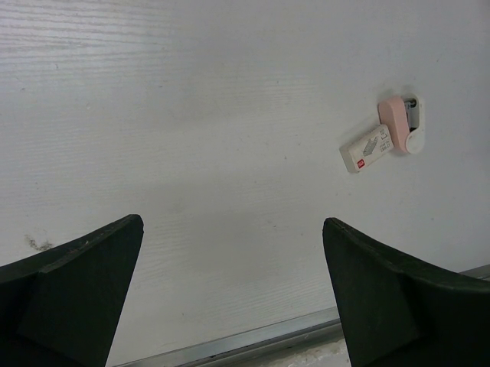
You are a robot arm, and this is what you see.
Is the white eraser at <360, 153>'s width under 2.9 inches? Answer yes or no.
Yes.
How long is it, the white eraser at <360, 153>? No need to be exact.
Approx. 6 centimeters.
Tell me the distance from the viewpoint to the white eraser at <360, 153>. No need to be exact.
Approx. 31 centimeters.
